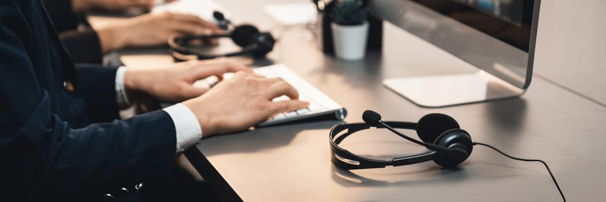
Between the headset headband at (367,163) and the white computer keyboard at (304,94), the more distant from the lens is the white computer keyboard.
Comparing how far the black headset on desk at (237,36) and the white shirt cuff at (184,126) are from the camera, the nearer is the white shirt cuff.
The z-distance from the camera to the monitor stand at (452,89) is 5.3 feet.
The Euclidean distance from the headset headband at (367,163) to the monitor stand at (452,89) measures 1.2 feet.
The distance of the black headset on desk at (237,36) from the white shirt cuff at (184,126) is about 1.5 feet.
Pixel (306,108) and pixel (566,78) are 1.4 feet apart.
The segment joining pixel (602,80) and the white computer keyboard at (304,94) has a length of 1.5 feet.
